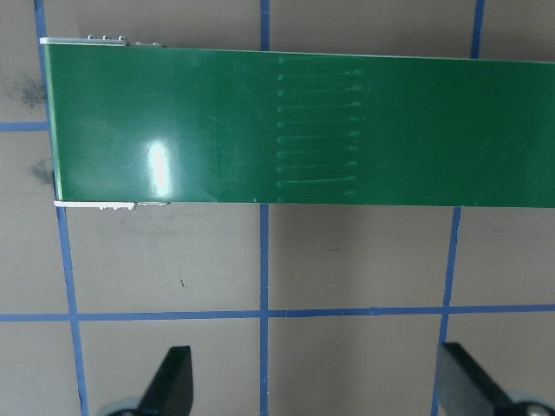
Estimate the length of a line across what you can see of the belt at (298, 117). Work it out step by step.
Physical span ≈ 14.8 cm
Edge pixels: (297, 203), (299, 54)
Span in pixels = √((299 − 297)² + (203 − 54)²) = 149 px
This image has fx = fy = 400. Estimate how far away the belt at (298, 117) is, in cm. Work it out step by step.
Depth = focal length × physical span ÷ span in pixels = 400 × 14.8 ÷ 149 = 39.7 cm
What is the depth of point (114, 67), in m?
0.38
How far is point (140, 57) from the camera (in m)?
0.38
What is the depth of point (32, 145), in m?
0.46
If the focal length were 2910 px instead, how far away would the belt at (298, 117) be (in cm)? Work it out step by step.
Depth = focal length × physical span ÷ span in pixels = 2910 × 14.8 ÷ 149 = 289.0 cm
